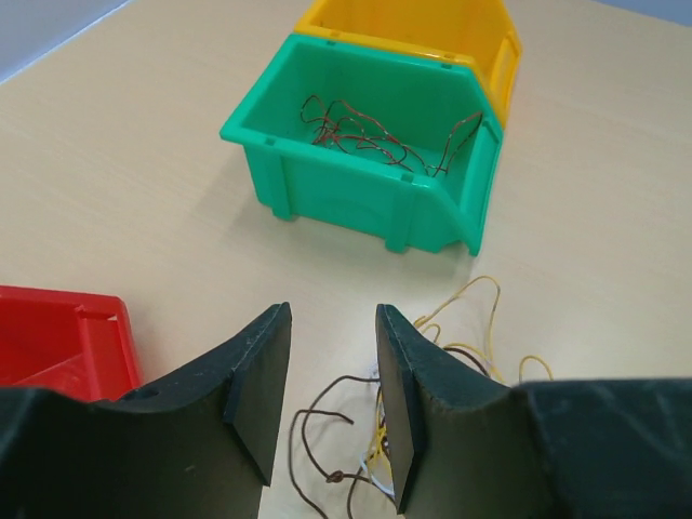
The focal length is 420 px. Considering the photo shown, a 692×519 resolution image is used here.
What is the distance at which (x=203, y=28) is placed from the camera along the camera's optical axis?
464 mm

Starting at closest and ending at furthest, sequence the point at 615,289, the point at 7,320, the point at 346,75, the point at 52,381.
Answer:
the point at 7,320 → the point at 52,381 → the point at 615,289 → the point at 346,75

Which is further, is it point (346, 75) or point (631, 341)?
point (346, 75)

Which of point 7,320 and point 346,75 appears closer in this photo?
point 7,320

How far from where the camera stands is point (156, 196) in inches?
13.48

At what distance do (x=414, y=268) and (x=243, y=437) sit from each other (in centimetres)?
23.0

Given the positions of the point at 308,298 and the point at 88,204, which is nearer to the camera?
the point at 308,298

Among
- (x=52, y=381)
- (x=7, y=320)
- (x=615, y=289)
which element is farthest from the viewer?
(x=615, y=289)

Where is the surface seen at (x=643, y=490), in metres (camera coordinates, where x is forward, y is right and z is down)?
(0.029, 0.020, 0.015)

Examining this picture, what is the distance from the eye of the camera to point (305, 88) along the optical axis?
34.5 cm

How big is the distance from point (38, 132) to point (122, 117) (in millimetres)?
74

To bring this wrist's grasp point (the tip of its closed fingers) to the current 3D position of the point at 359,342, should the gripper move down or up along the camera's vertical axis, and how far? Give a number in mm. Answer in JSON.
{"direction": "down", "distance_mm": 34}

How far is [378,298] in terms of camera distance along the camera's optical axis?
0.968ft

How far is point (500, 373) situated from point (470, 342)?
0.03m

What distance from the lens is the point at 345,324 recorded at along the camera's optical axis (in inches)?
11.25

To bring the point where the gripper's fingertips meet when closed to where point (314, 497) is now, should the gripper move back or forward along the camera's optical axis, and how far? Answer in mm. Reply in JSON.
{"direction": "forward", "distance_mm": 84}

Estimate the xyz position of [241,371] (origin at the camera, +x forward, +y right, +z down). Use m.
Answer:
(0.091, -0.023, 0.023)

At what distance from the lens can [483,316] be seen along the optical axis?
288mm

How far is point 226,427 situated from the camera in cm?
8.1

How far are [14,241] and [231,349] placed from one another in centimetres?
31.9

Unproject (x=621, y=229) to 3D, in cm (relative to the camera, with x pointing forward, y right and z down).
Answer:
(32.5, 21.1, -2.8)

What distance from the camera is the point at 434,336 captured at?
0.28m

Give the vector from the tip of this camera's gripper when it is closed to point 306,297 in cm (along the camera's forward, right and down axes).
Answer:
(14.6, -2.4, 0.6)

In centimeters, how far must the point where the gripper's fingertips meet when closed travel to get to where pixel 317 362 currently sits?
13.2

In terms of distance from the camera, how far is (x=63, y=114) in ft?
1.29

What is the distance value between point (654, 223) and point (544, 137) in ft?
0.38

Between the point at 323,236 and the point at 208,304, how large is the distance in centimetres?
9.7
